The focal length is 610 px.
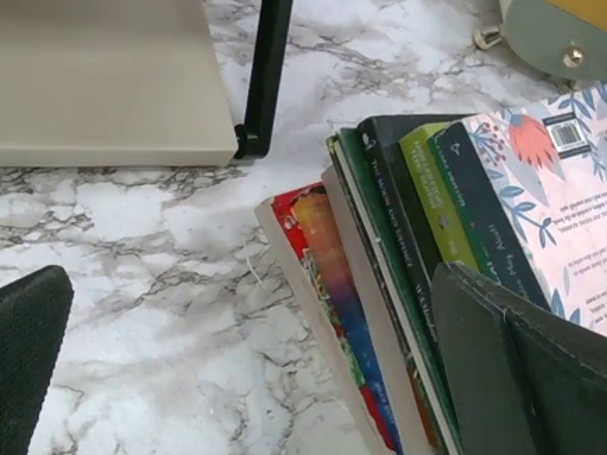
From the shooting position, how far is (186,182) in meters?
0.43

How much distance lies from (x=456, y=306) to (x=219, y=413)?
27.9 cm

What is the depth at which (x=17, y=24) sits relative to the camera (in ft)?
1.22

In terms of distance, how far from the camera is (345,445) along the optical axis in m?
0.41

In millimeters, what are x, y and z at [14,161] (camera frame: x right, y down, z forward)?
(-172, -39, 350)

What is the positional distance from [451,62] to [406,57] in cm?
6.4

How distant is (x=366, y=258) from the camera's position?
1.293 feet

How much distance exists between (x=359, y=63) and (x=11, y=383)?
49.9 cm

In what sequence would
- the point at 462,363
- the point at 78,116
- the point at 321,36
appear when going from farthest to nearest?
the point at 321,36
the point at 78,116
the point at 462,363

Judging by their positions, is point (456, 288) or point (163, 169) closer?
point (456, 288)

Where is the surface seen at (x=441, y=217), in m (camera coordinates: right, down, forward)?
(0.076, -0.006, 0.339)

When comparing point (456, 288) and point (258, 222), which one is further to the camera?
point (258, 222)

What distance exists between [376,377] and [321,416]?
0.150 ft

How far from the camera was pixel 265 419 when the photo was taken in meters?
0.39

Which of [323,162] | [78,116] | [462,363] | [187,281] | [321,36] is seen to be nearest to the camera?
[462,363]

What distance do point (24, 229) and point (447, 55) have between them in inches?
18.31

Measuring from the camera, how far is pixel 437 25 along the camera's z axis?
0.65 metres

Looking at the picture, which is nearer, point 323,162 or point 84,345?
point 84,345

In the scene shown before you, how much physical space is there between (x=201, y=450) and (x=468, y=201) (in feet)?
0.70

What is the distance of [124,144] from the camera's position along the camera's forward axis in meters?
0.38

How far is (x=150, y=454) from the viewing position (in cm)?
35.0

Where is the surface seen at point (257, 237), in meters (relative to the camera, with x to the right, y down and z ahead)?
(-0.034, 0.007, 0.438)

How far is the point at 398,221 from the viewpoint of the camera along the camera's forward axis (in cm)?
34.7
